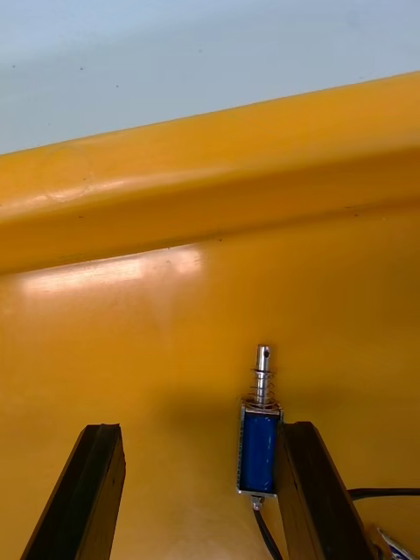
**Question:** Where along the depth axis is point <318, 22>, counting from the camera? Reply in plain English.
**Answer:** It's roughly 14 cm from the lens.

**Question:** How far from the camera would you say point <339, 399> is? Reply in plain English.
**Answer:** 13 cm, roughly.

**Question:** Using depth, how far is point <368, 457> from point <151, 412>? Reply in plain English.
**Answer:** ~9 cm

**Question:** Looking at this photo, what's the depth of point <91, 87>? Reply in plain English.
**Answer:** Roughly 15 cm from the viewpoint.

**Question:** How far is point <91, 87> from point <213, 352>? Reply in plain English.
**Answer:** My estimate is 12 cm.

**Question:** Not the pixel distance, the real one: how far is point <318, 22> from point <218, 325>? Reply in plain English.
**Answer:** I get 13 cm.

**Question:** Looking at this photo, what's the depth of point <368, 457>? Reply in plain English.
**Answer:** Estimated at 13 cm.

